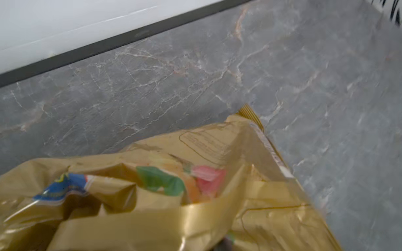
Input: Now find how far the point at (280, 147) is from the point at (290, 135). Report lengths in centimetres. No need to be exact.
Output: roughly 2 centimetres
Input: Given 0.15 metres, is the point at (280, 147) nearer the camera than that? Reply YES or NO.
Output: NO
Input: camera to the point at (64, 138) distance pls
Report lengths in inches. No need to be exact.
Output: roughly 9 inches
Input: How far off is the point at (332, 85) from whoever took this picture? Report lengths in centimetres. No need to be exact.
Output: roughly 28 centimetres
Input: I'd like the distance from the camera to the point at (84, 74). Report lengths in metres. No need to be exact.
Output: roughly 0.26 metres
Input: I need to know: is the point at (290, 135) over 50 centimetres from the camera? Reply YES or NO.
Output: NO
